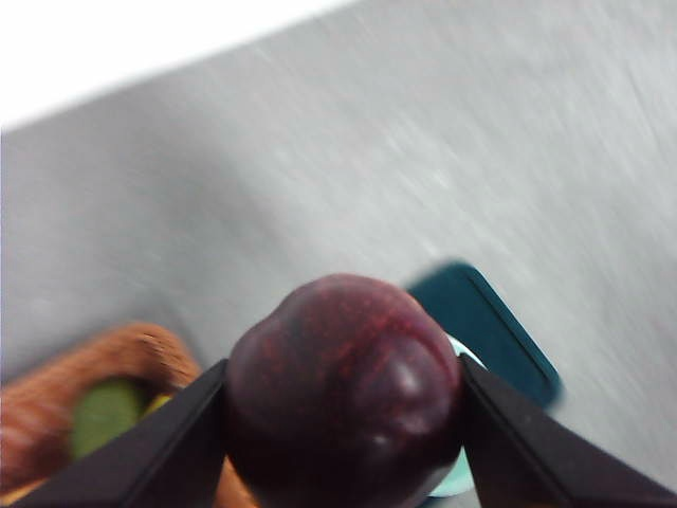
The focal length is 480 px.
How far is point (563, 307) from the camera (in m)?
0.496
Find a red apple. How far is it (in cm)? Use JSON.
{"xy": [344, 381], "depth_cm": 9.1}
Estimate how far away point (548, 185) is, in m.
0.556
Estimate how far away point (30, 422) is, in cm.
35.9
